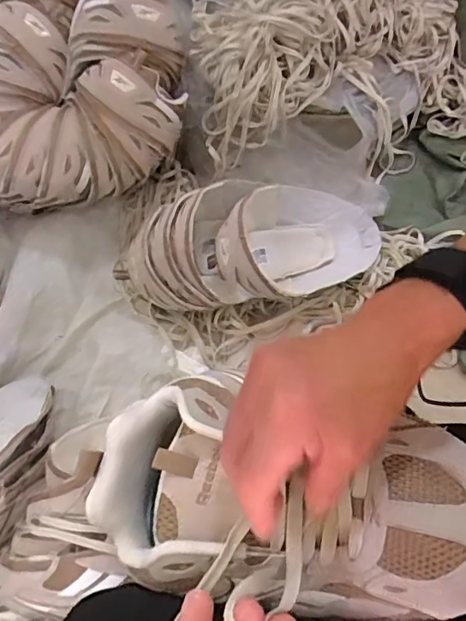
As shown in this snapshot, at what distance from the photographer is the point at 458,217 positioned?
75.4cm

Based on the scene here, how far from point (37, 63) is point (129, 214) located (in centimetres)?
25.2

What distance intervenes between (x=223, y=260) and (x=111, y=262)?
264 mm

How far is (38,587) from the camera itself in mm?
513

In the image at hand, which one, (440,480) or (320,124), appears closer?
(440,480)

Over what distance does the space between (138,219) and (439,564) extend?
2.234ft

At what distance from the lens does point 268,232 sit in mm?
715

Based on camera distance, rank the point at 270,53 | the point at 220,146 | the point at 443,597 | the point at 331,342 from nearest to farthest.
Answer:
the point at 331,342
the point at 443,597
the point at 270,53
the point at 220,146

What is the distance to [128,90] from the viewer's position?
66.2 cm

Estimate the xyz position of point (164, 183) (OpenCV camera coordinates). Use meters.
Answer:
(-0.112, -0.212, 0.808)

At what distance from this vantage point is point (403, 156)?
843mm

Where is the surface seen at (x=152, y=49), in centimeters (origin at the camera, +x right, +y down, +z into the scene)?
(-11.4, -37.6, 68.9)

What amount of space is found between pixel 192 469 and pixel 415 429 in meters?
0.14

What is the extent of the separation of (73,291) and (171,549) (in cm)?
57.7

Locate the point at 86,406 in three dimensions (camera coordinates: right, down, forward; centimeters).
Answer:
(-20.0, 13.0, 71.0)

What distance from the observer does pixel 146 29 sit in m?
0.67

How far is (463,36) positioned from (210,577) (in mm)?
902

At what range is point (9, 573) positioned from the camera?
1.711 ft

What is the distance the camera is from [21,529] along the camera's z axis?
1.835ft

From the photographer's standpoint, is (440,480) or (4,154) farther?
(4,154)

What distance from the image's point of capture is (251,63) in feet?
2.17

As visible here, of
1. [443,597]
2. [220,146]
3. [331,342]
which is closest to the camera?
[331,342]
